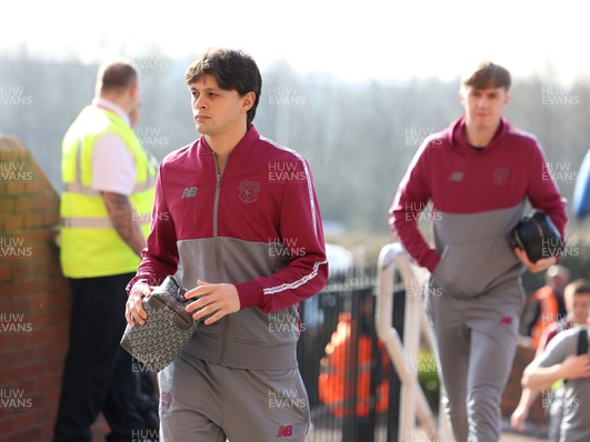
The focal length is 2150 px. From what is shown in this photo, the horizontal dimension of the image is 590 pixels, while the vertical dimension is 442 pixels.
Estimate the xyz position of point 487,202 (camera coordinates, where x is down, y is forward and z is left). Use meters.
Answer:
(-0.09, 10.94, -0.98)

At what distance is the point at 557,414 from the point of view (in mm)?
13445

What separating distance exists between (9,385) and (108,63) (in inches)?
81.8

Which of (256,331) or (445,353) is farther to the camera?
(445,353)

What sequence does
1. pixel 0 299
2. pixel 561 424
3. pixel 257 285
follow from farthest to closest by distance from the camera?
pixel 561 424 > pixel 0 299 > pixel 257 285

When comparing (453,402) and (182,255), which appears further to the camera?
(453,402)

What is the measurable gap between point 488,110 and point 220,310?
402cm

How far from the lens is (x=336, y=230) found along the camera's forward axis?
51875mm

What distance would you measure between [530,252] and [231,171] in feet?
10.7

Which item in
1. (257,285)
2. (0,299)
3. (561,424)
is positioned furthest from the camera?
(561,424)

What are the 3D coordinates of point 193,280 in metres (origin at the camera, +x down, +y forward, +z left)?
(0.21, 7.64, 0.36)

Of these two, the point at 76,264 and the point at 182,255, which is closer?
the point at 182,255

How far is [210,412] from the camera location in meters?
7.47

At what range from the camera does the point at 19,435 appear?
36.7ft

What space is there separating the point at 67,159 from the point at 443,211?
2050 mm

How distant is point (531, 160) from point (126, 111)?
2.37 metres

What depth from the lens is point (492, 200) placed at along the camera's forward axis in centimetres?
1095

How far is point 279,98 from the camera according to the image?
1294 inches

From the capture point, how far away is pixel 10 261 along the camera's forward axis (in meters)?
10.9

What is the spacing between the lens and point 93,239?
11282 mm

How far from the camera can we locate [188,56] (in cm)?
3534

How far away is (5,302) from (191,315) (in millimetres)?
3747

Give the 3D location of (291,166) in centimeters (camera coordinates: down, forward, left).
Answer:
(-19, 763, 1)
